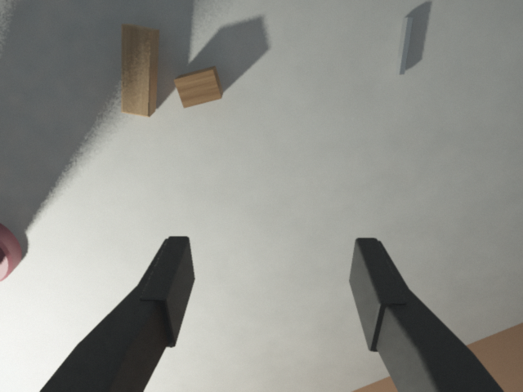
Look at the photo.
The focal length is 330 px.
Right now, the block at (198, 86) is 19.5 centimeters from the gripper tips.
